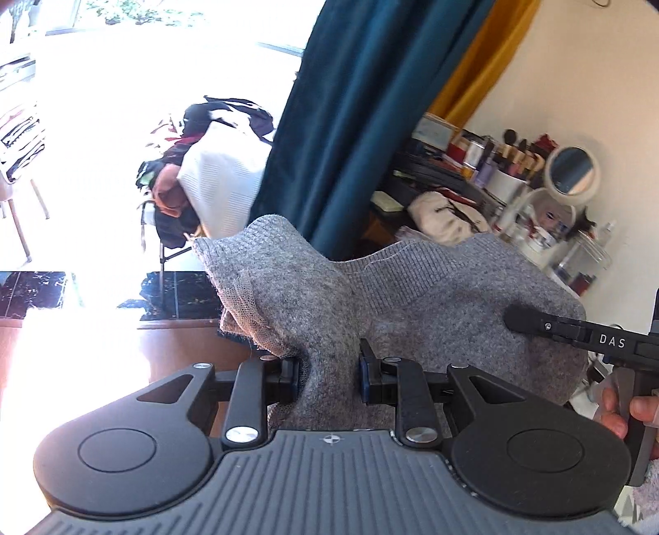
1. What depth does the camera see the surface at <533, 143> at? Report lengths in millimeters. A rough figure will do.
830 millimetres
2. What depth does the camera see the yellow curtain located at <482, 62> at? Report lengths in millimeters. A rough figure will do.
762 millimetres
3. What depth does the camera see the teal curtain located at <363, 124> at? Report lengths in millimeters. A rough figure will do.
645 millimetres
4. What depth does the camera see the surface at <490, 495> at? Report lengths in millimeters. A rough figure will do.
39 millimetres
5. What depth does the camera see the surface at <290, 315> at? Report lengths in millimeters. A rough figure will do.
114 millimetres
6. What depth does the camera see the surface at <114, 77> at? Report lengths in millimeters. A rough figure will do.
1374 millimetres
